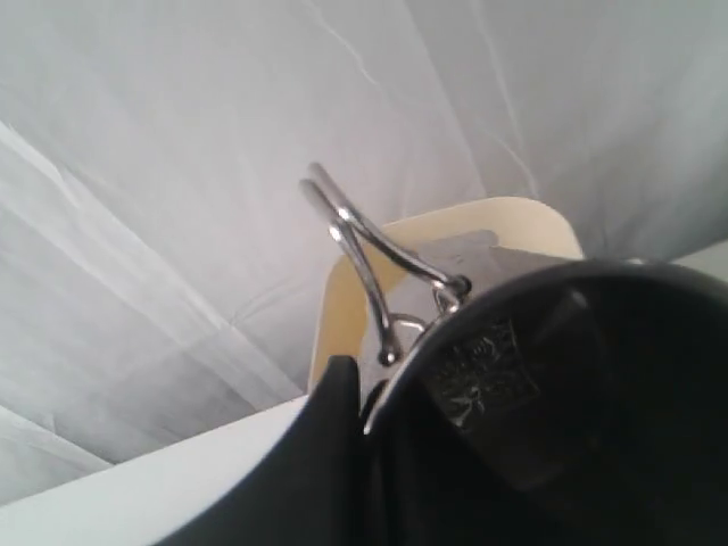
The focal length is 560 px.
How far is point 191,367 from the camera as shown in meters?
0.596

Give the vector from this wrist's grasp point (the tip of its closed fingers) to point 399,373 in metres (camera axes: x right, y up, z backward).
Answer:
(0.005, 0.009, 0.018)

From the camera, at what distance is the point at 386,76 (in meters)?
0.412

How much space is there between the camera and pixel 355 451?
81 millimetres

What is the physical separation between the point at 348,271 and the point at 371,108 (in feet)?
0.412

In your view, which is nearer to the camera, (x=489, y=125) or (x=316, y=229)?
(x=489, y=125)

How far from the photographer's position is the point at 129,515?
52.2 centimetres

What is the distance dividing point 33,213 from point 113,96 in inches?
5.07

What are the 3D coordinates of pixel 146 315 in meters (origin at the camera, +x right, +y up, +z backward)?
(-0.206, -0.065, -0.538)

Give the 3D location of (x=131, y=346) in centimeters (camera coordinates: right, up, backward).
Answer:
(-23.0, -9.8, -56.2)

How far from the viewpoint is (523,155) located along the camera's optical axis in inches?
18.65

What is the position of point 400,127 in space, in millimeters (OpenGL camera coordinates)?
(31, 95, -442)

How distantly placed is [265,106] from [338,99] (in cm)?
5.4

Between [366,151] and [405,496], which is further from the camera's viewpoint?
[366,151]

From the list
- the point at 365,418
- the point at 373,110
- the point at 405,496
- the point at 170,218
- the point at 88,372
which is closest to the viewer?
the point at 405,496

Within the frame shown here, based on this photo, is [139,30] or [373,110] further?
[373,110]

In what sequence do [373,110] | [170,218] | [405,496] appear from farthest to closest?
[170,218]
[373,110]
[405,496]

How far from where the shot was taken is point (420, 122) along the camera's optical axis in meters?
0.441

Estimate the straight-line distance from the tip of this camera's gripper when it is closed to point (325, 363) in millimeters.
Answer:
254

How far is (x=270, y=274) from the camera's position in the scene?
525 millimetres

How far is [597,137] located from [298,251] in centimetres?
27.5

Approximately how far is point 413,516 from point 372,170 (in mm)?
411

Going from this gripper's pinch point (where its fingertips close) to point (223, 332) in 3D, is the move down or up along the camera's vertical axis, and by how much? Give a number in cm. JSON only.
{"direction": "down", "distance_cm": 5.4}

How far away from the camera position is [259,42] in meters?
0.385

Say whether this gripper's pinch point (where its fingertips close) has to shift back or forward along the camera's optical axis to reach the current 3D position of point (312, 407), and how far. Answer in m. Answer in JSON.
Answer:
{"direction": "back", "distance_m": 0.027}

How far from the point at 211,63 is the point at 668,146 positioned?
0.381m

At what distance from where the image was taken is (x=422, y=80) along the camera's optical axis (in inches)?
16.46
